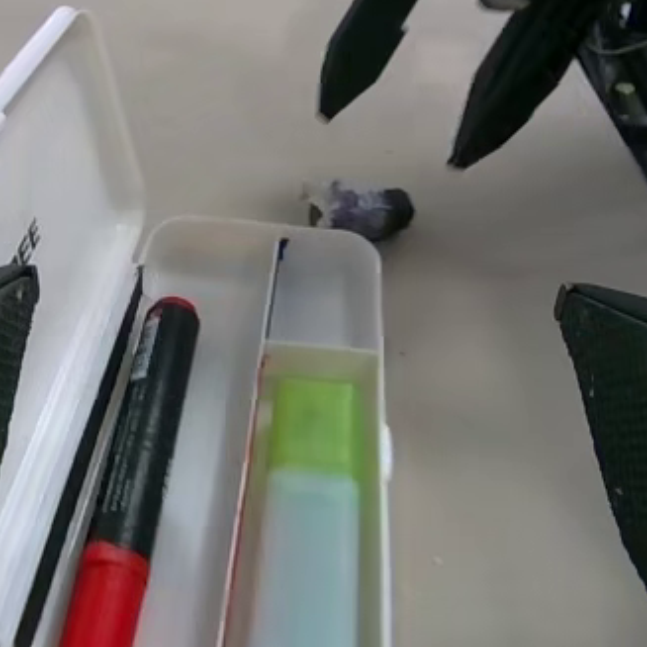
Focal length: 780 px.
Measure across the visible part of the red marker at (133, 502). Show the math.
Real size ≈ 1.6 cm
Opposite edges: (98, 494), (158, 508)
Size in pixels = √((158 - 98)² + (508 - 494)²) = 62 px
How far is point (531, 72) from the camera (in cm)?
25.6
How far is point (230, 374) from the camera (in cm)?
25.1
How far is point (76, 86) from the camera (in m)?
0.24
